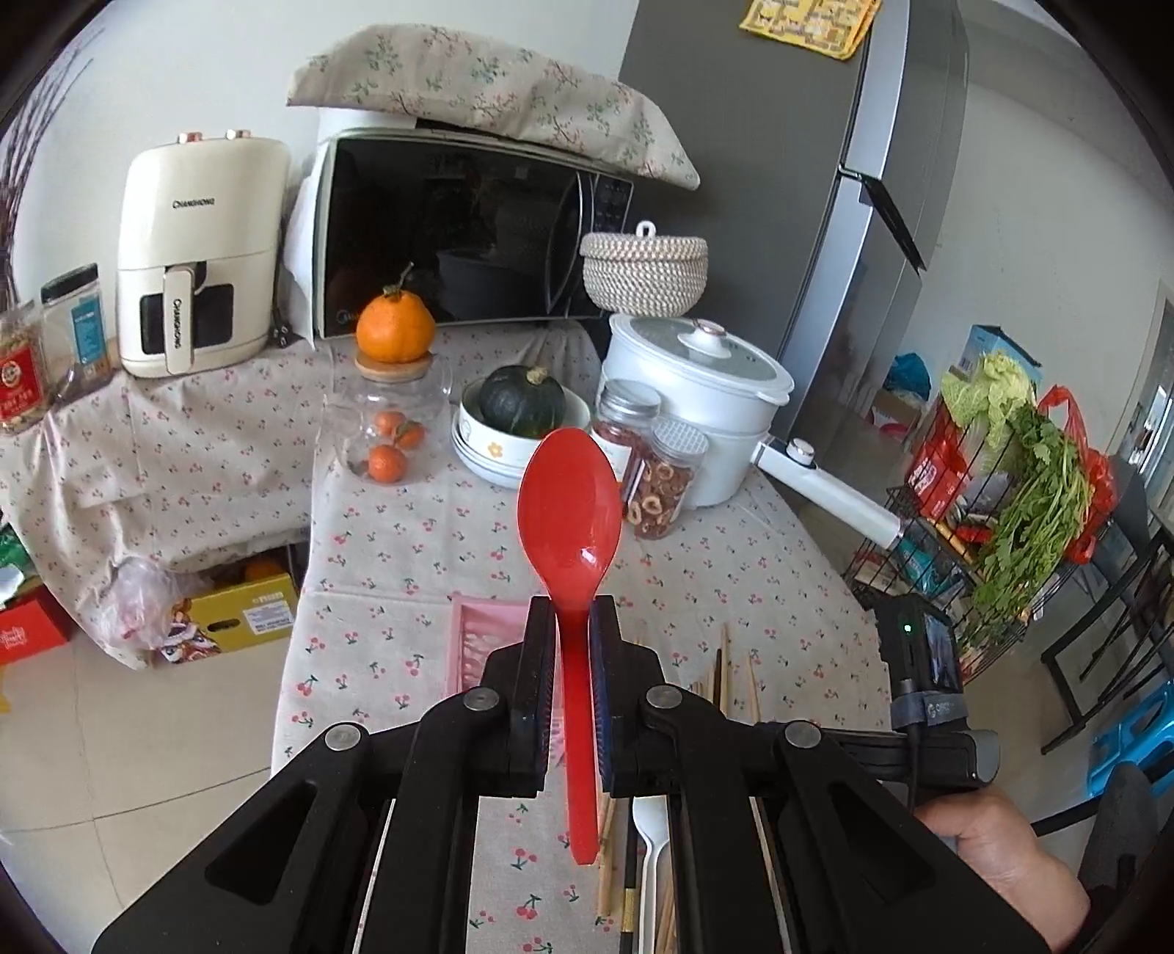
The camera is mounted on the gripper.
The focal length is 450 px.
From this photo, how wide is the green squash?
About 97 millimeters.
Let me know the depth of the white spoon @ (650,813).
About 239 millimeters.
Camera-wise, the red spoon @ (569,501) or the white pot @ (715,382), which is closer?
The red spoon.
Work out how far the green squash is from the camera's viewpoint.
About 468 millimeters.
